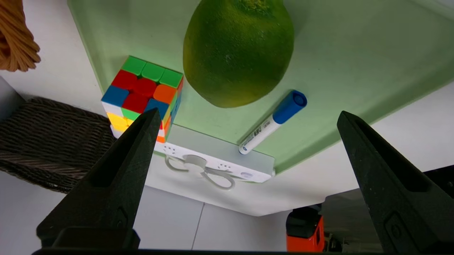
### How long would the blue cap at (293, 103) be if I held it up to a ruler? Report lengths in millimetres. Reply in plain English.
The true length of the blue cap at (293, 103), not its pixel size, is 40 mm.

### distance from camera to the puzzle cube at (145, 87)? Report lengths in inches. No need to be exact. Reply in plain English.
From where the picture was taken, the puzzle cube at (145, 87) is about 8 in away.

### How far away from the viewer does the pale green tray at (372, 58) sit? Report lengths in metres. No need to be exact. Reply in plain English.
Seen from the camera, the pale green tray at (372, 58) lies at a depth of 0.16 m.

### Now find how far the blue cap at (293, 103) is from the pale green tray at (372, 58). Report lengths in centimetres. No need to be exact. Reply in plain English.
The distance separating the pale green tray at (372, 58) and the blue cap at (293, 103) is roughly 7 cm.

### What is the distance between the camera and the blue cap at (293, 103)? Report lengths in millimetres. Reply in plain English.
The blue cap at (293, 103) sits 208 mm from the camera.

